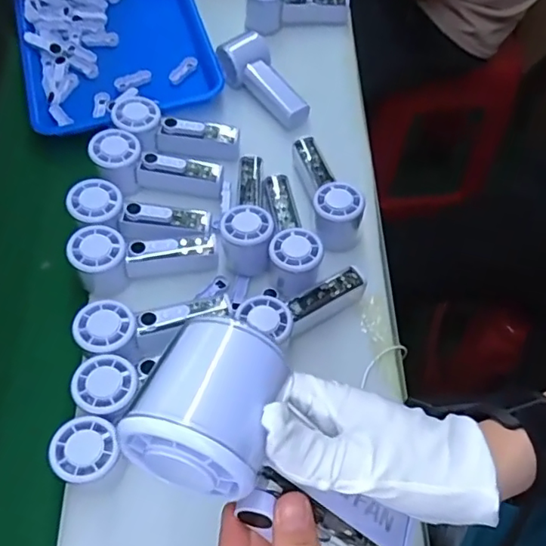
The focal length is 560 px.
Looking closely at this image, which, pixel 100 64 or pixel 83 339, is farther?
pixel 100 64

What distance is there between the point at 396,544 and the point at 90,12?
0.875m

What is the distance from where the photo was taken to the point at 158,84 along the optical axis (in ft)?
2.624

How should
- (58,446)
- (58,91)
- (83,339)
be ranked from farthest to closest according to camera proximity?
(58,91)
(83,339)
(58,446)

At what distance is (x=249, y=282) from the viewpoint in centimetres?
63.8

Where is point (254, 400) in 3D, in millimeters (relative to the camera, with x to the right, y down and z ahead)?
(-7, 50, 213)

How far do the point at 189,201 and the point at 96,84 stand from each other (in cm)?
24.9

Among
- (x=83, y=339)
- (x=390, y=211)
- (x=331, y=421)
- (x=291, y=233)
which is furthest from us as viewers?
(x=390, y=211)

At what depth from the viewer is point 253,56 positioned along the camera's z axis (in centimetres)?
78.5

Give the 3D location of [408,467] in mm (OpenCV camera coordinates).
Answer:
(58, 83, 230)

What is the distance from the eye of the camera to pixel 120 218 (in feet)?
2.092

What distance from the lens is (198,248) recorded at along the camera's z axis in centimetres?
61.9

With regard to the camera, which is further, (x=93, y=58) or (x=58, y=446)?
(x=93, y=58)

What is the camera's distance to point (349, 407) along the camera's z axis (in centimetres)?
25.0

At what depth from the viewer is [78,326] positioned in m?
0.548

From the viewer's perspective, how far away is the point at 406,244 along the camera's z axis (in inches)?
49.63

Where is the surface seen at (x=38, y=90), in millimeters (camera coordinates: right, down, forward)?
(-314, -244, 791)

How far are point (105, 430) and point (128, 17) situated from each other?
64.8 centimetres

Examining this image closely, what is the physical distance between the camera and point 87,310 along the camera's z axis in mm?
556

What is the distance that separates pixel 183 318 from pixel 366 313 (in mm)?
203

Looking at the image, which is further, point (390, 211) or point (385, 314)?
point (390, 211)

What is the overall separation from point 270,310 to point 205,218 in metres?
0.152

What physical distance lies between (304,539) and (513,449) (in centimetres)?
11.4
